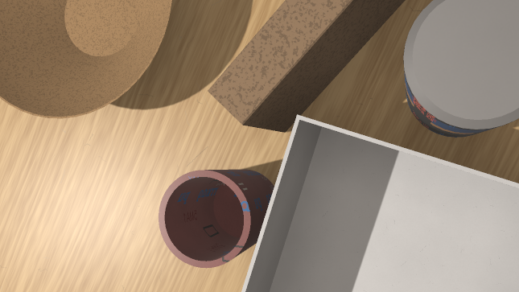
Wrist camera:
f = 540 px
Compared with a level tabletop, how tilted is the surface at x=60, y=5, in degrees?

43 deg

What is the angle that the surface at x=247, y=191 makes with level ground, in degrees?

89 deg

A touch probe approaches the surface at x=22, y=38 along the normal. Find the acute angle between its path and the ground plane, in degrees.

45 deg

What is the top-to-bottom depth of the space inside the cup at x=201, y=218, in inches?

3.1 inches

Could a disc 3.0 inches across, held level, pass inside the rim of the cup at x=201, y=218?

No

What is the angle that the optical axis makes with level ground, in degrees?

74 deg

